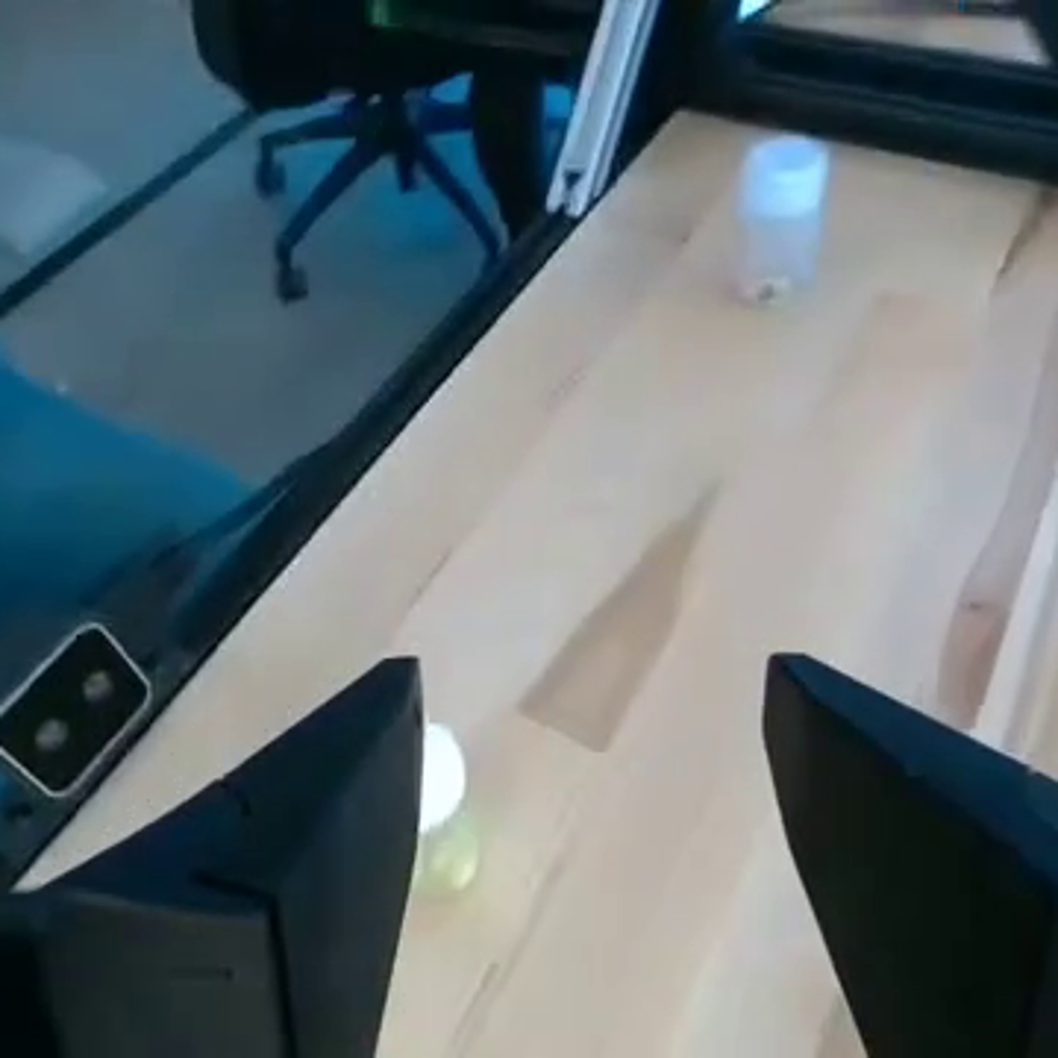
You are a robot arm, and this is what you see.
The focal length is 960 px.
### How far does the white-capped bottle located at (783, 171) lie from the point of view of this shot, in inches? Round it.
14in, roughly.

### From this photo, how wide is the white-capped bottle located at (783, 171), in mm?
That'd be about 33mm.

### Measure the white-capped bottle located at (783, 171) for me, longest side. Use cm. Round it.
Probably 6cm.

